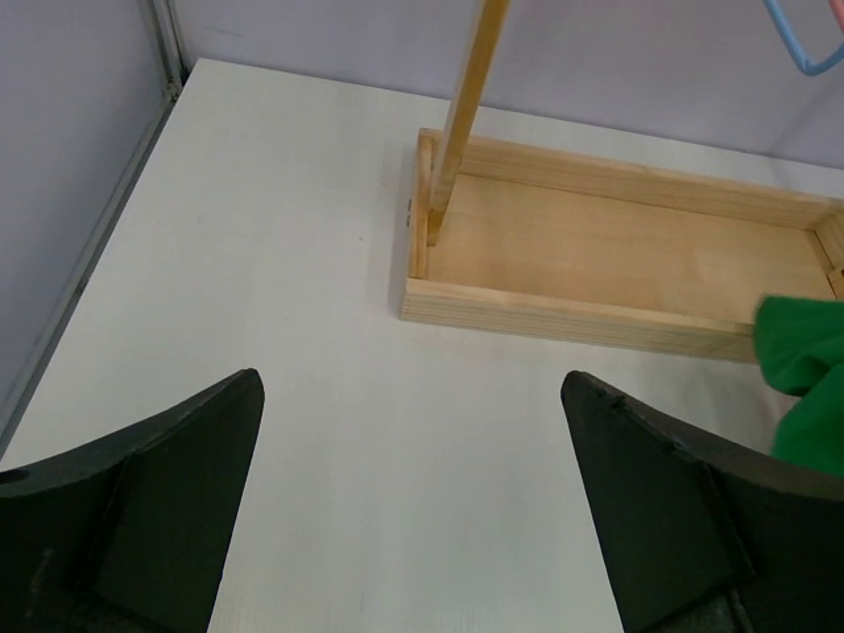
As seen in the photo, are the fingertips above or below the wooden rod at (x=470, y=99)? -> Below.
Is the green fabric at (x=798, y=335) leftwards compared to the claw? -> No.
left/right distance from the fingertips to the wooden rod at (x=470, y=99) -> 3.6 centimeters to the right.
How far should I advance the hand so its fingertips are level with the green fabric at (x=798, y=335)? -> 18.3 centimeters.
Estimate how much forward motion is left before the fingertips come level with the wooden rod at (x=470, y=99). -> 31.0 centimeters.
